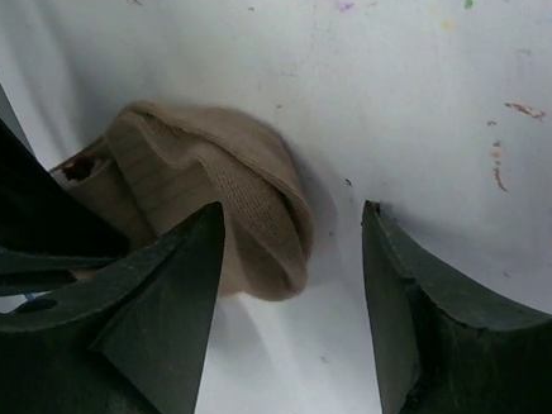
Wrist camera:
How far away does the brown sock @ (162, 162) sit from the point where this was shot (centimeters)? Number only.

16.9

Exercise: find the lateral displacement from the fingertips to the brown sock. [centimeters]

4.4 to the left

